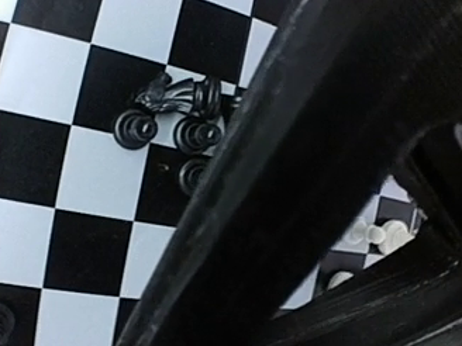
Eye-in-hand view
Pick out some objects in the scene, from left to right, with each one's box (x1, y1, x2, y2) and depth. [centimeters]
1. black chess piece: [114, 108, 159, 150]; 17.5 cm
2. black chess piece: [135, 73, 223, 121]; 18.0 cm

